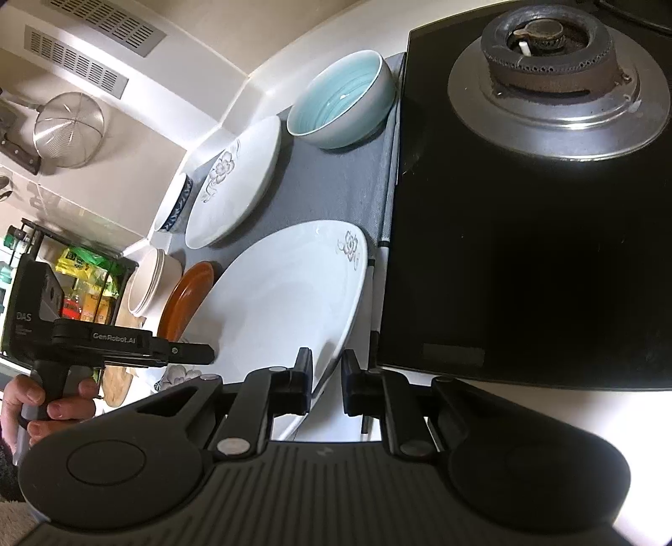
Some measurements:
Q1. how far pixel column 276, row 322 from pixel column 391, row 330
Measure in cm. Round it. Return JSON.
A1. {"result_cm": 8}

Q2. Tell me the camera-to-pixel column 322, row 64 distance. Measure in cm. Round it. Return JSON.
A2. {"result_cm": 43}

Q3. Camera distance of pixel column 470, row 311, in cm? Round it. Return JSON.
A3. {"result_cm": 16}

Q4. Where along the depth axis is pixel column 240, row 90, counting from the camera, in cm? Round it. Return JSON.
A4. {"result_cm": 53}

